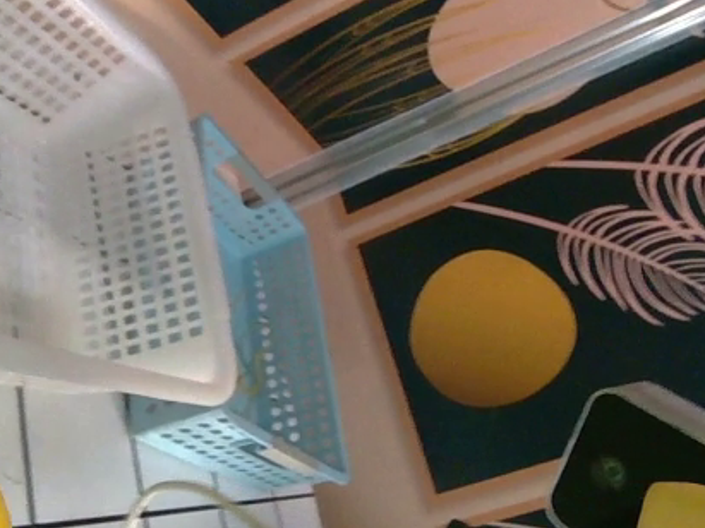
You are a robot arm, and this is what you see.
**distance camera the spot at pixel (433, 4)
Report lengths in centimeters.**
Roughly 66.8 centimeters.

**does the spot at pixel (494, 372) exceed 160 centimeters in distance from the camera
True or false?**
False

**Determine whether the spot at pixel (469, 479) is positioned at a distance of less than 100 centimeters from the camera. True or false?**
True

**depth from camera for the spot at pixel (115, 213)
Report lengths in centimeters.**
Approximately 46.0 centimeters.

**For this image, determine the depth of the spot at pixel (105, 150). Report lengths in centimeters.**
About 47.9 centimeters from the camera.

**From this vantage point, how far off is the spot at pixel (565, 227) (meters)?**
About 0.772 meters from the camera.

